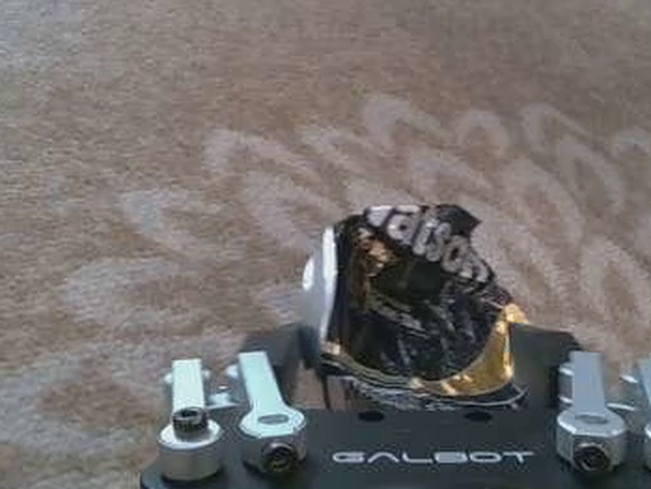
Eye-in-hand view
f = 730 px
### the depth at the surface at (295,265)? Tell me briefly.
The distance between the lens and the surface at (295,265) is 28.8 centimetres.

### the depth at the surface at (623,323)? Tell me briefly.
The distance between the lens and the surface at (623,323) is 29.7 centimetres.

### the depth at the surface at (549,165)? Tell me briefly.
The distance between the lens and the surface at (549,165) is 37.5 centimetres.

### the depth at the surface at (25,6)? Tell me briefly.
The distance between the lens and the surface at (25,6) is 39.2 centimetres.

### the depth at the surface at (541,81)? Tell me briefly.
The distance between the lens and the surface at (541,81) is 44.5 centimetres.

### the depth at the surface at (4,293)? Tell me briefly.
The distance between the lens and the surface at (4,293) is 25.3 centimetres.

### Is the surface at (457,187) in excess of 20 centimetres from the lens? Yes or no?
Yes

